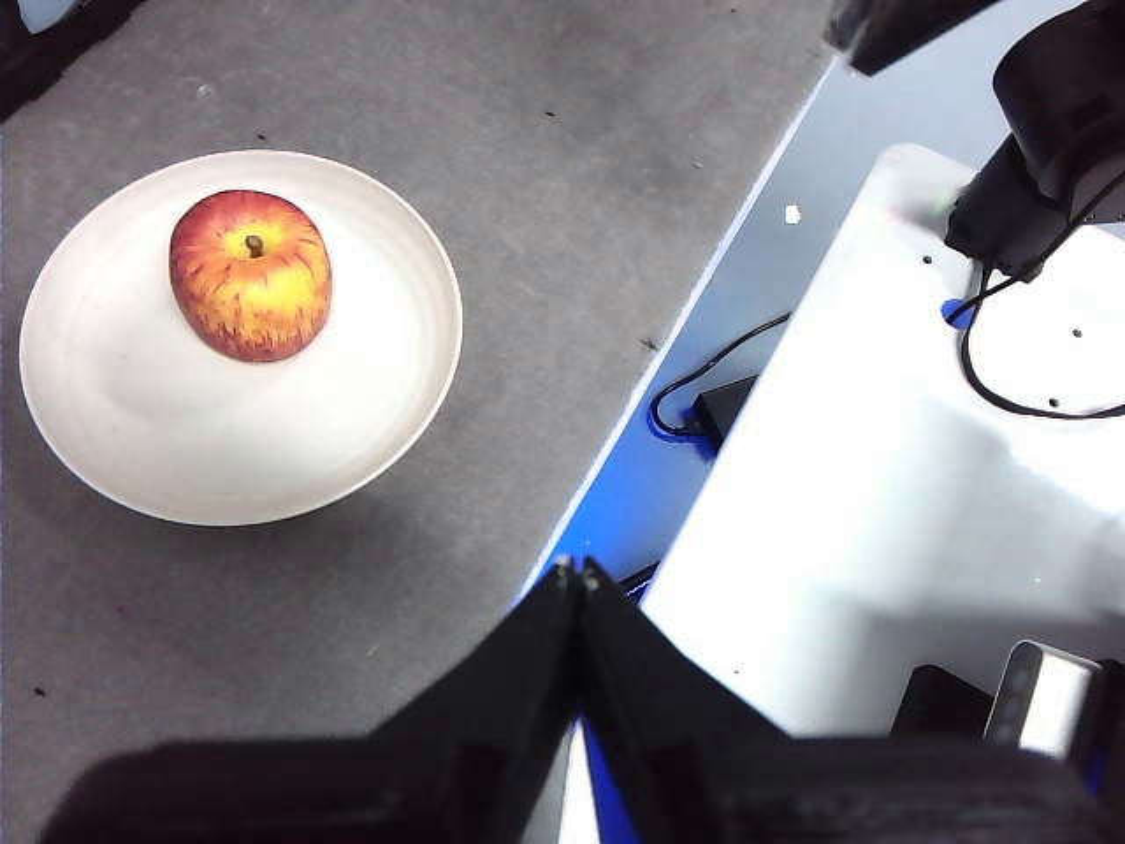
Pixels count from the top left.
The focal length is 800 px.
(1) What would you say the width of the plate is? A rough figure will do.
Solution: Probably around 20 centimeters.
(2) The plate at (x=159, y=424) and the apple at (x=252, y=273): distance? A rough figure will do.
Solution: Best guess: 9 centimeters.
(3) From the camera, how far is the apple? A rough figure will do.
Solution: Approximately 36 centimeters.
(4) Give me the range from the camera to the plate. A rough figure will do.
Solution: The plate sits about 38 centimeters away.
